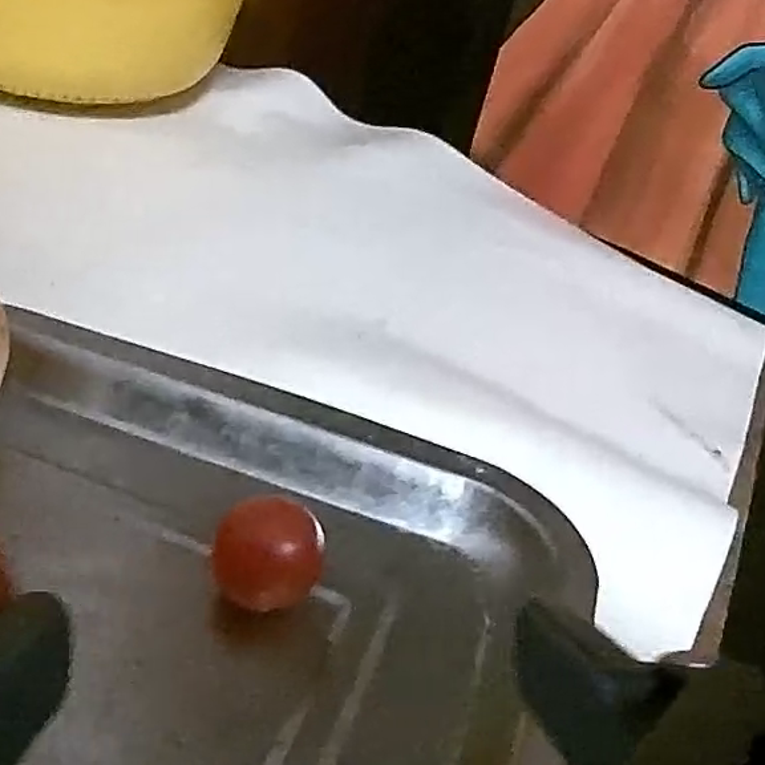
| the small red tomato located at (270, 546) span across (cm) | 2.4 |
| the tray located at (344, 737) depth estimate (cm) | 18.8 |
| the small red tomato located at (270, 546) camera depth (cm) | 20.6 |
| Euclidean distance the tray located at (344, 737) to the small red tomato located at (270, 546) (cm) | 4.3 |
